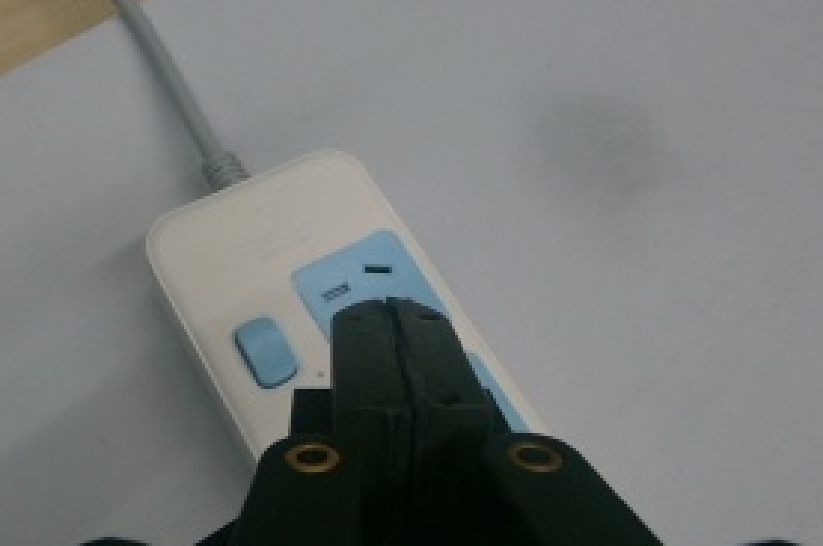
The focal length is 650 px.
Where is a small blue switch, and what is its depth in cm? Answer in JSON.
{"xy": [268, 351], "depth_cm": 16.6}
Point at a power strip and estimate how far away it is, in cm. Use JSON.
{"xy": [215, 253], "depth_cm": 17.6}
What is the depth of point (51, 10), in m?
0.260
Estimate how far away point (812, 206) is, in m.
0.247
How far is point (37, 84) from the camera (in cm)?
22.4
